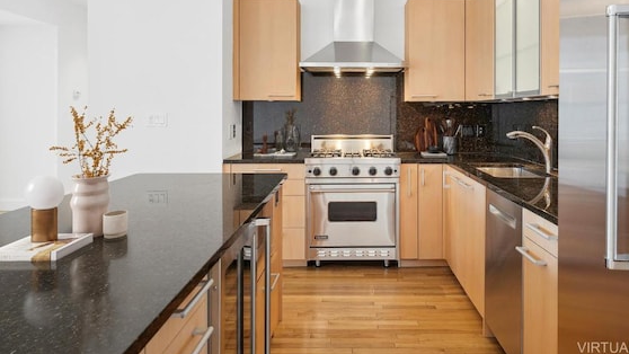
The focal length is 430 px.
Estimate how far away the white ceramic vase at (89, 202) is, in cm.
134.6
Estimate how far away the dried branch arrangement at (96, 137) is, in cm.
136.8
